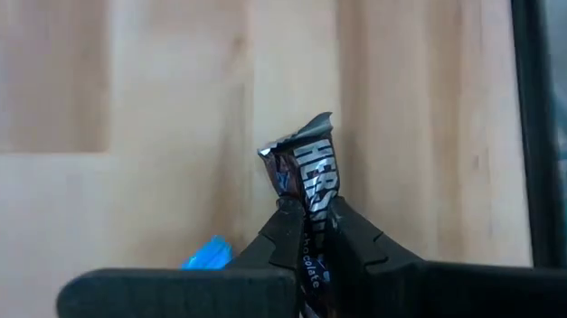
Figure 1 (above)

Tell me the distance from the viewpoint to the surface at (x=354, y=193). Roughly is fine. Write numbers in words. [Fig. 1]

twelve centimetres

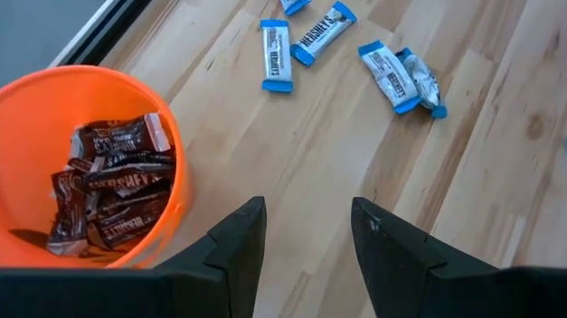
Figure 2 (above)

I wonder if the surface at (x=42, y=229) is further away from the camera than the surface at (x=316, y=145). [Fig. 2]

no

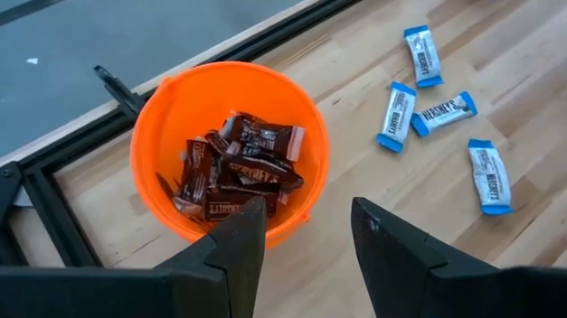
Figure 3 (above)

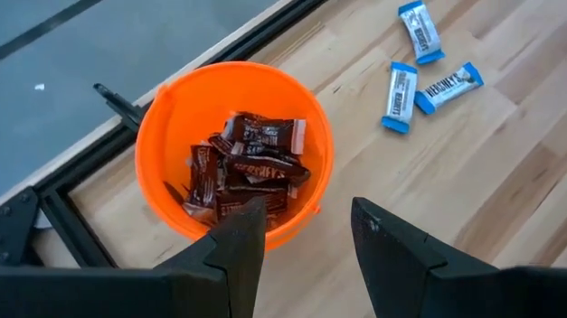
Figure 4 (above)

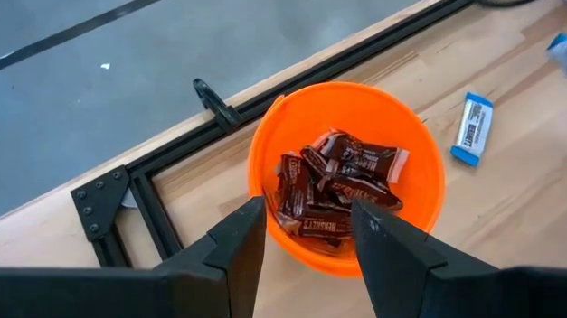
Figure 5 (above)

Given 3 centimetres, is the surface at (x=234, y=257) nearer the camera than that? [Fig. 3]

no

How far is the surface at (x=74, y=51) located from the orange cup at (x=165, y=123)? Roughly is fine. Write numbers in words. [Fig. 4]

one hundred fifty-five centimetres

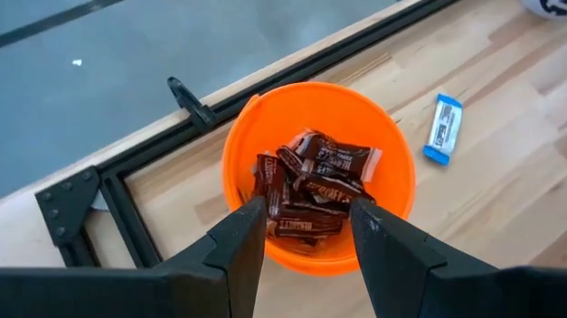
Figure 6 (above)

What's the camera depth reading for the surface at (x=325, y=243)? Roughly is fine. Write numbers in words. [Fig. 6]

thirty centimetres

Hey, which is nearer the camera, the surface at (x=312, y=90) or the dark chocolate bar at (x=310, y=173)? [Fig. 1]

the dark chocolate bar at (x=310, y=173)

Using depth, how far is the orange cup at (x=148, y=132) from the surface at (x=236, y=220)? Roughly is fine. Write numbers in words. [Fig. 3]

eighteen centimetres

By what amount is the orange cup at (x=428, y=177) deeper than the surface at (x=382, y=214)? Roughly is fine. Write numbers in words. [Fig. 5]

fourteen centimetres

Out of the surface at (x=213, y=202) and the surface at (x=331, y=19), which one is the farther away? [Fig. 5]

the surface at (x=331, y=19)

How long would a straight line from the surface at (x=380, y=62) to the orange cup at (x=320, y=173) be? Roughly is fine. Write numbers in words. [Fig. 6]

twenty-two centimetres

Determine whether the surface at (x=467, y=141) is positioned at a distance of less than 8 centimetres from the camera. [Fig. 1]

no

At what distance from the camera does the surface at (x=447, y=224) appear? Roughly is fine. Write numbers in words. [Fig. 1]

thirteen centimetres

